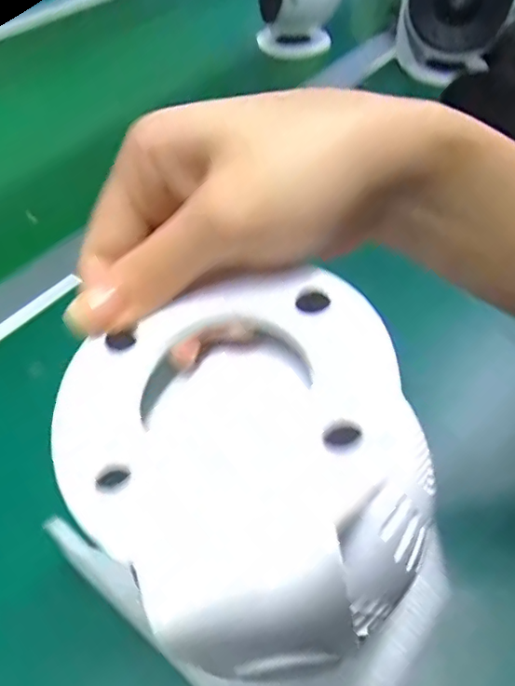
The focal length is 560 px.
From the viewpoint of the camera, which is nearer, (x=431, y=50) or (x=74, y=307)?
(x=74, y=307)

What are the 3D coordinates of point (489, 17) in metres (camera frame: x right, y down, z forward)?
(0.224, -0.315, 0.529)

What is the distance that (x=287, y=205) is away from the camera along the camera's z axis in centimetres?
14.2

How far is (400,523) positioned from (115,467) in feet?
0.26

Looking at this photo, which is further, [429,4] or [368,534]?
[429,4]

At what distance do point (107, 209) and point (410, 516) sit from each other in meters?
0.12

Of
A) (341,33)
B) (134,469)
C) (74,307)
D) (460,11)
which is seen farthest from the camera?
(341,33)

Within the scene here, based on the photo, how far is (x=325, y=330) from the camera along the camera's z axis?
147 mm

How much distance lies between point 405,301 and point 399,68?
48.5 cm

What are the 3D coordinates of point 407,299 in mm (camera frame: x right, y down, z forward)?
(55, -16, 206)

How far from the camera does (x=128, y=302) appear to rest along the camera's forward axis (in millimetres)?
150

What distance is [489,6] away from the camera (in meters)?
0.53

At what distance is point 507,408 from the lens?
30.0 centimetres

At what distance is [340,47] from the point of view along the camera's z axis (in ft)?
2.99

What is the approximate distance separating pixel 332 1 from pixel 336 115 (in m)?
0.58

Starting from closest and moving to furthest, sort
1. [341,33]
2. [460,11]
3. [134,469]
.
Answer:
1. [134,469]
2. [460,11]
3. [341,33]

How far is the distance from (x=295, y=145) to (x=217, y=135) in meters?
0.02

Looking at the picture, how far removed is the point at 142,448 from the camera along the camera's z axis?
137mm

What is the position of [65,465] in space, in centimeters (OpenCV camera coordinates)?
(-4.6, 2.9, 13.5)

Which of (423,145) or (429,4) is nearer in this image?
(423,145)

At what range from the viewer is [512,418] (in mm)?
307

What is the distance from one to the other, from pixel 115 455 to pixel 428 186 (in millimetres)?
111

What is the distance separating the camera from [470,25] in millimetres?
552
